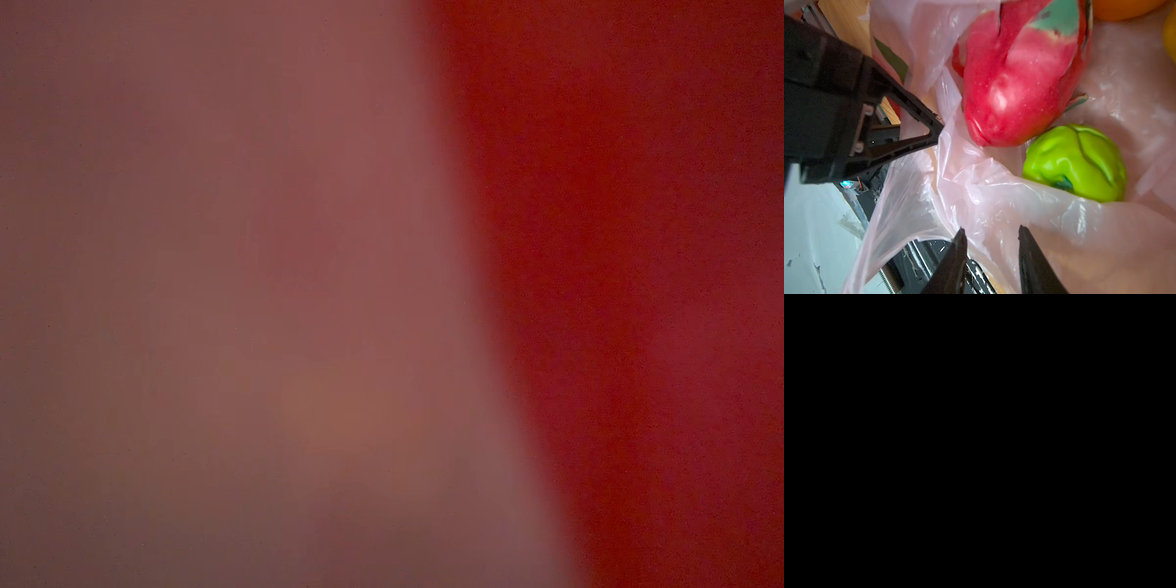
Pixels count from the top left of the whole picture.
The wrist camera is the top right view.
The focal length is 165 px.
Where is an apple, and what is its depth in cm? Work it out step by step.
Position in the image: (1076, 163)
Edge pixels: (1069, 192), (1090, 127)
Size in the image = √((1090 − 1069)² + (192 − 127)²) = 68 px
Physical size ≈ 3.9 cm
Depth = focal length × physical size ÷ size in the image = 165 × 3.9 ÷ 68 = 9.5 cm
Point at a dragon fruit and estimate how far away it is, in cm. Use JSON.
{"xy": [1012, 84], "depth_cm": 8.6}
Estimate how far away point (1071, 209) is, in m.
0.089
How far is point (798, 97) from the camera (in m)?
0.068
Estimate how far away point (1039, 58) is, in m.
0.080
